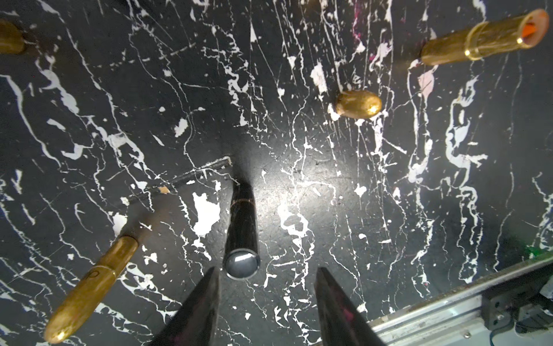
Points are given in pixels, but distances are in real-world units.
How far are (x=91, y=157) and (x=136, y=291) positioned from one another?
0.430 feet

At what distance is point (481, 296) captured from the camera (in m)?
0.260

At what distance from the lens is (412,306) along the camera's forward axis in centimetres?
25.2

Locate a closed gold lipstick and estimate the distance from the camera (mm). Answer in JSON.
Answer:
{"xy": [90, 287], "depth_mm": 130}

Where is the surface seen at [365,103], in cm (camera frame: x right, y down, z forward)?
(6.2, -4.0, 12.6)

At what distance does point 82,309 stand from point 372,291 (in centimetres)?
27.2

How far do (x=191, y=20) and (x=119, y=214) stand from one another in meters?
0.156

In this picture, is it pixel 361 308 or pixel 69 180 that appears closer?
pixel 69 180

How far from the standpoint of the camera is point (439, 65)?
15.7 centimetres

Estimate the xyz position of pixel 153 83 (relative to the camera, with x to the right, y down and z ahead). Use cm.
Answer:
(-8.3, -5.7, 13.8)

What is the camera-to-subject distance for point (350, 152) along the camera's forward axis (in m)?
0.172

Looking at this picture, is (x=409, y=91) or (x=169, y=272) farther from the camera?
(x=169, y=272)

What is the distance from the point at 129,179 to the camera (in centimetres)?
15.8

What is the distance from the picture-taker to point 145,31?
0.128 metres

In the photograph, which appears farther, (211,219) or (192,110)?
(211,219)

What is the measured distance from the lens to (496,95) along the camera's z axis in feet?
0.559

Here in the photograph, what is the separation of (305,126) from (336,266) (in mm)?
151

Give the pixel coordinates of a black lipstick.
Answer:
[242,228]

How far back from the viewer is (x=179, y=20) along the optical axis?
12.8cm
